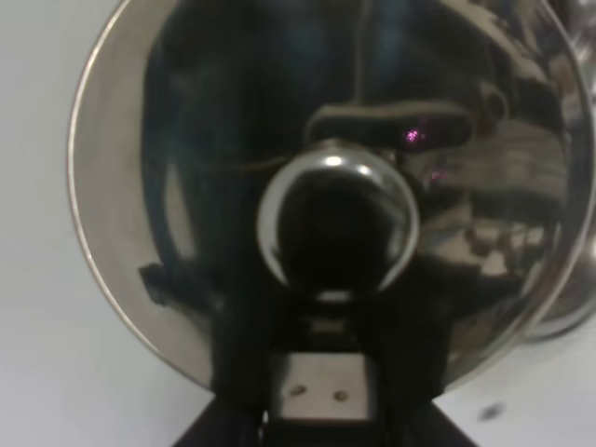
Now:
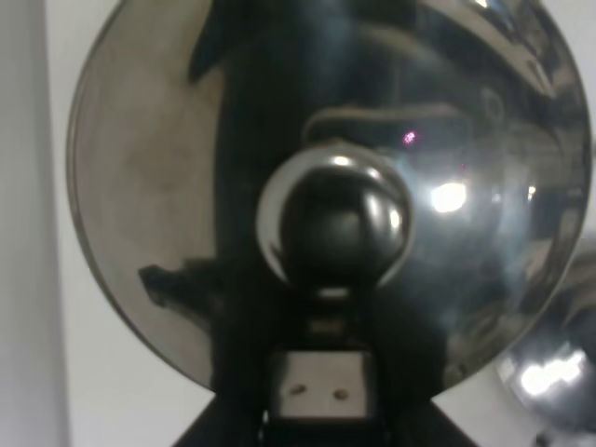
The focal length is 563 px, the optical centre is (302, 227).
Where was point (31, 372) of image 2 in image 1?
out of view
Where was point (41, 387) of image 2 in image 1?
out of view
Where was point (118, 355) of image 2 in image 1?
out of view
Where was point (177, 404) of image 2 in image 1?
out of view
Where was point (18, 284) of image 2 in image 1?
out of view
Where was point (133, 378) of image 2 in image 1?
out of view
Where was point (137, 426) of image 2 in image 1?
out of view
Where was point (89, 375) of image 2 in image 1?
out of view
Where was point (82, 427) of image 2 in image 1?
out of view
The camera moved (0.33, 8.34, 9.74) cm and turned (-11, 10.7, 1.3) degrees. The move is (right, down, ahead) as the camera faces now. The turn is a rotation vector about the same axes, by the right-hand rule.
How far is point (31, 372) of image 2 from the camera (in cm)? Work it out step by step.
Same point in image 1: out of view, so can't triangulate
Estimated depth ≈ 41.6 cm
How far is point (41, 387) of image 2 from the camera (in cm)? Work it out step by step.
Same point in image 1: out of view, so can't triangulate
Estimated depth ≈ 41.8 cm
